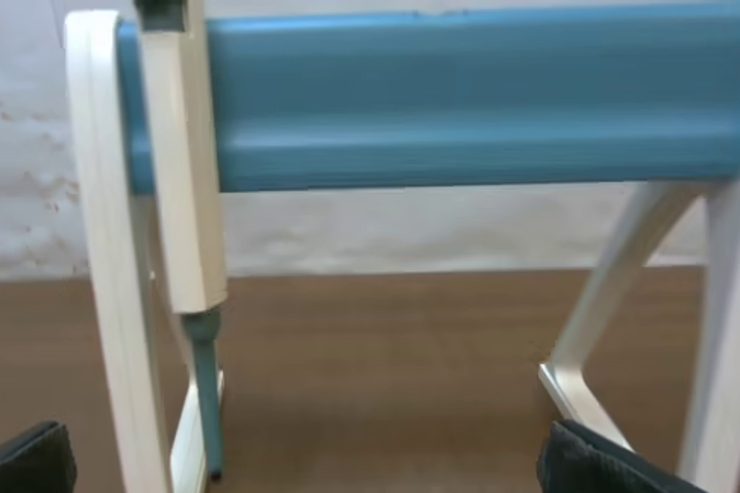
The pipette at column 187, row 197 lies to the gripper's left.
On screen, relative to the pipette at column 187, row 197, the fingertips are lower.
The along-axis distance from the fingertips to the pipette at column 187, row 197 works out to 4 inches.
